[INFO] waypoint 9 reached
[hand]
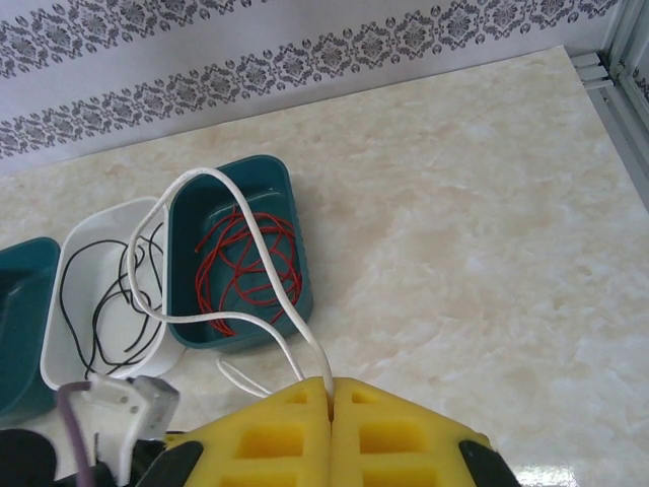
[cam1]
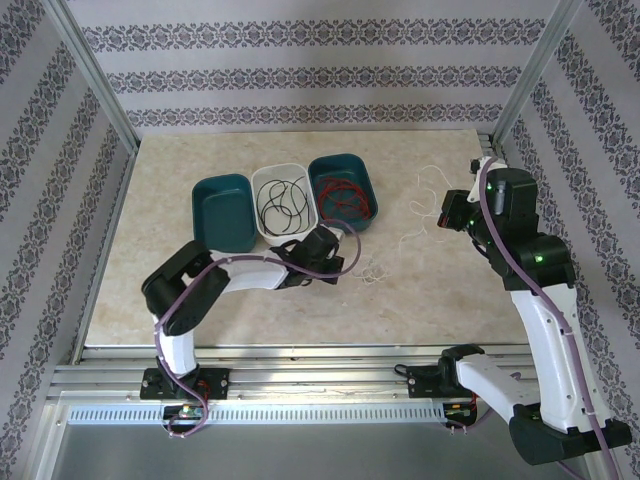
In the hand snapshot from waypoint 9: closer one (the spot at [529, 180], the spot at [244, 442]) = The spot at [244, 442]
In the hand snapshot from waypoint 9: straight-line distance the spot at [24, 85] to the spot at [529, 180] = 0.75 m
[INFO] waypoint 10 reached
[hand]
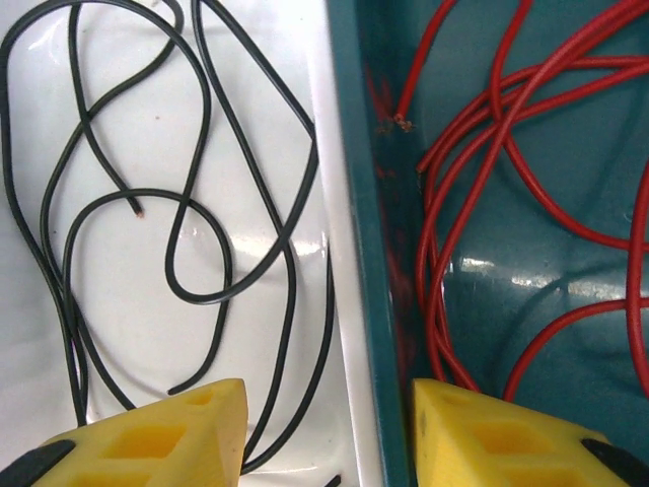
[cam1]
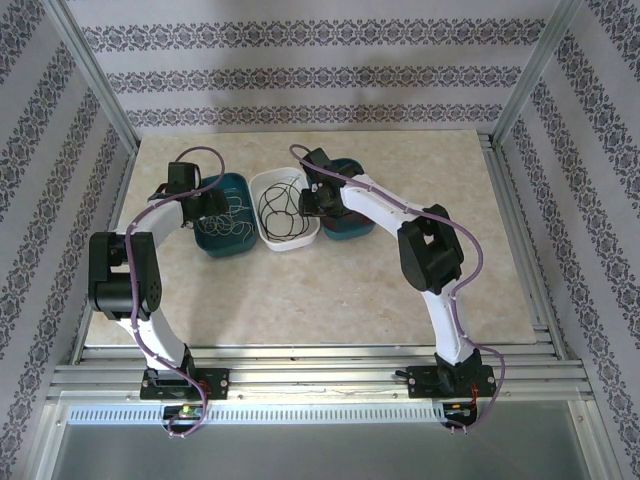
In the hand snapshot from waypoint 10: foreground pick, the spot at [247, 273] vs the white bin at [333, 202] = The white bin at [333, 202]
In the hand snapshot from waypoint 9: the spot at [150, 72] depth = 0.60 m
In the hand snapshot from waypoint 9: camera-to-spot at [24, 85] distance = 0.61 m
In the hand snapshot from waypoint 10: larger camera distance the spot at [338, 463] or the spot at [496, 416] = The spot at [338, 463]
